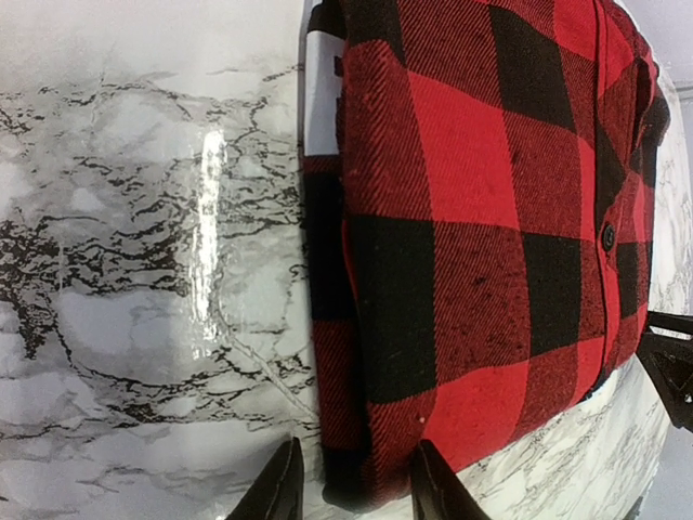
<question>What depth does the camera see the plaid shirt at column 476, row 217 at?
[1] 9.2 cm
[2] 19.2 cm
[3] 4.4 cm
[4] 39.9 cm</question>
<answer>[1]</answer>
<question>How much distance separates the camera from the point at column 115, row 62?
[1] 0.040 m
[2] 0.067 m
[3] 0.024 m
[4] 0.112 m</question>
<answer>[2]</answer>
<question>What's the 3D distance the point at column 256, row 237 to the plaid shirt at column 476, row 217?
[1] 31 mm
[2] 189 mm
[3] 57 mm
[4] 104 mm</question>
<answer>[3]</answer>
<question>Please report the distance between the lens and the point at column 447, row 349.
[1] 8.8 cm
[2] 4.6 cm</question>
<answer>[1]</answer>
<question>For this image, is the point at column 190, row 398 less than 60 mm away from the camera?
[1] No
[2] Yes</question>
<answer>[1]</answer>
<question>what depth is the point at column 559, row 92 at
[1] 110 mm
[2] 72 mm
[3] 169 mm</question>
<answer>[1]</answer>
